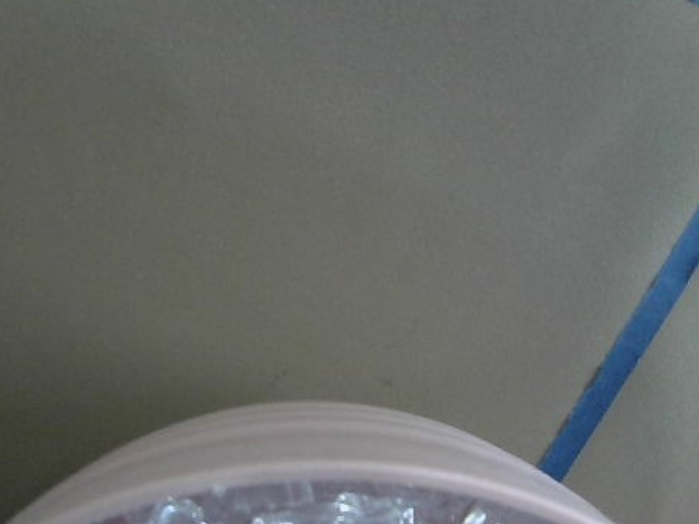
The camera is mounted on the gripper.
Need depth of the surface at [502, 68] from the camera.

approximately 20.6 centimetres

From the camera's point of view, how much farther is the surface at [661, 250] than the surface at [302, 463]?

approximately 10.3 centimetres

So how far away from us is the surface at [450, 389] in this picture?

approximately 22.8 centimetres

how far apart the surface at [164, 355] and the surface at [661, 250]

approximately 15.3 centimetres

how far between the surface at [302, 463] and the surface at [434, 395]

approximately 11.4 centimetres

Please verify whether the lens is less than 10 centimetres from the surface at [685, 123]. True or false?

false

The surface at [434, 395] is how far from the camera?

approximately 22.8 centimetres

